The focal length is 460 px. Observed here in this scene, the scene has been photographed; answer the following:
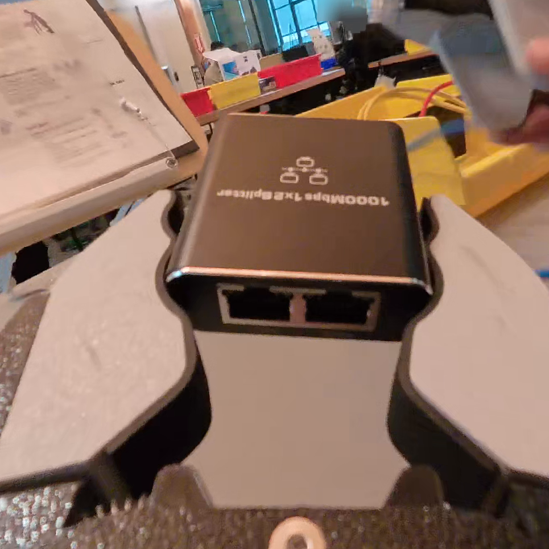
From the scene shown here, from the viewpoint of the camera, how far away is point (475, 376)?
0.072 metres

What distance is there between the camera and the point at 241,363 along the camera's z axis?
1.016 feet

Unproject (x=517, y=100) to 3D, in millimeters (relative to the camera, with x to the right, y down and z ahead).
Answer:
(98, -71, 174)

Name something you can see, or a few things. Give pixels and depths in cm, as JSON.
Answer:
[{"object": "black switch box", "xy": [299, 208], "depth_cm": 10.1}]

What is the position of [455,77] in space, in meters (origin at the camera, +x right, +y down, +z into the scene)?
(0.074, -0.082, 0.176)

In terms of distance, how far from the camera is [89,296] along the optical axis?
0.091 m

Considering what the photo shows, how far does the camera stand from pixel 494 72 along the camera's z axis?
0.570ft

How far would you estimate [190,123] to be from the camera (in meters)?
0.546

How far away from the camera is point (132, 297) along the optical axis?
90mm

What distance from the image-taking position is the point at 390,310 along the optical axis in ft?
0.307

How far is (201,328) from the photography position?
104mm
